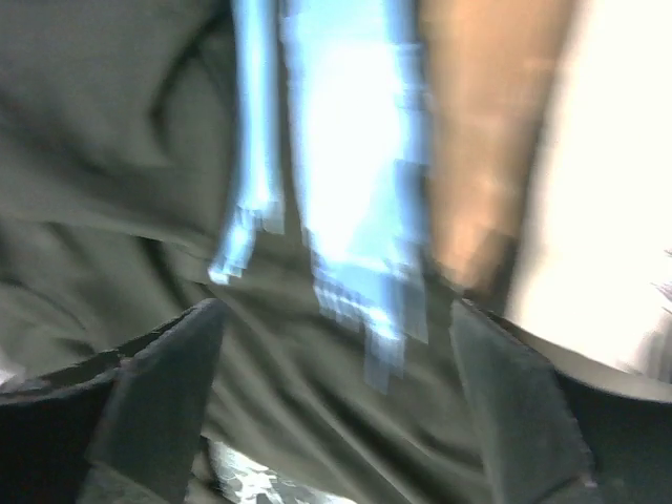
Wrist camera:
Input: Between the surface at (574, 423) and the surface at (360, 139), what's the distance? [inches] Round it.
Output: 4 in.
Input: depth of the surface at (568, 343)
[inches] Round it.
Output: 6 in.
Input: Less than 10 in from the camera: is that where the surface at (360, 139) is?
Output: Yes.
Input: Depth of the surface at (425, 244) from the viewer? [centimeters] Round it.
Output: 15 cm.
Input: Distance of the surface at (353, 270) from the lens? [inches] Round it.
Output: 7 in.
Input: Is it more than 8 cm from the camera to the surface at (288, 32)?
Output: Yes.
